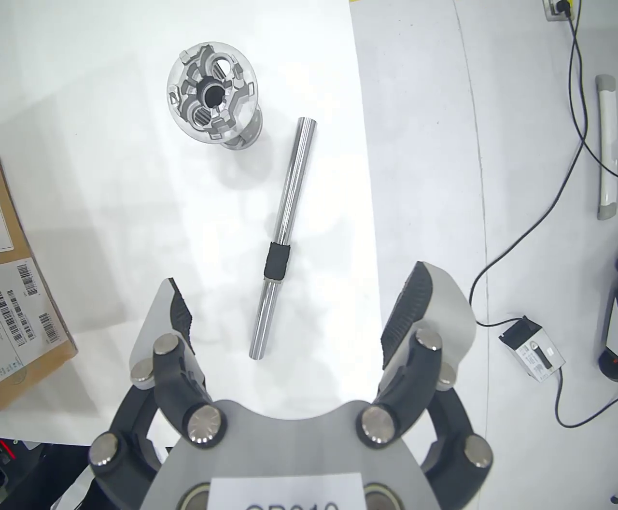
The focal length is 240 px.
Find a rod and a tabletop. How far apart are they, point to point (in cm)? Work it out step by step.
Rod: at (289, 202), depth ≈ 20.7 cm
Tabletop: at (121, 218), depth ≈ 21.6 cm
Gap across the image ≈ 16.2 cm
Depth gap = 21.6 - 20.7 = 0.9 cm
Total distance = sqrt(gap across the image^2 + depth gap^2) = sqrt(16.2^2 + 0.9^2) = 16.2 cm
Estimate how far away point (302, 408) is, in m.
0.261
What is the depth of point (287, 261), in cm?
21.4
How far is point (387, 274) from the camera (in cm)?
77.7
